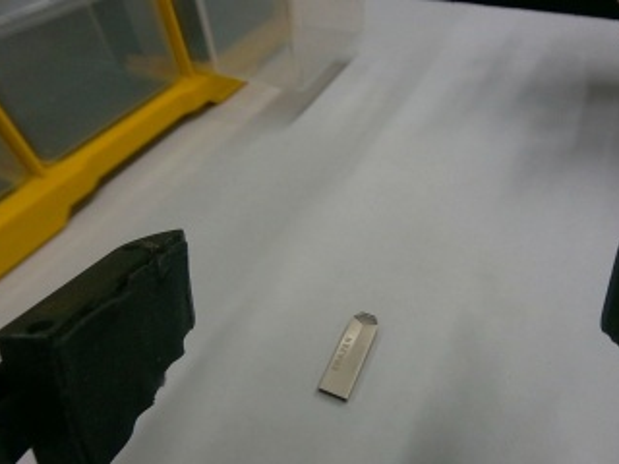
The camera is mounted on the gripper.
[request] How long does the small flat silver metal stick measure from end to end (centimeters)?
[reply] 3.8 cm.
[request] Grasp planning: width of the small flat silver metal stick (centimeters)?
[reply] 1.3 cm.
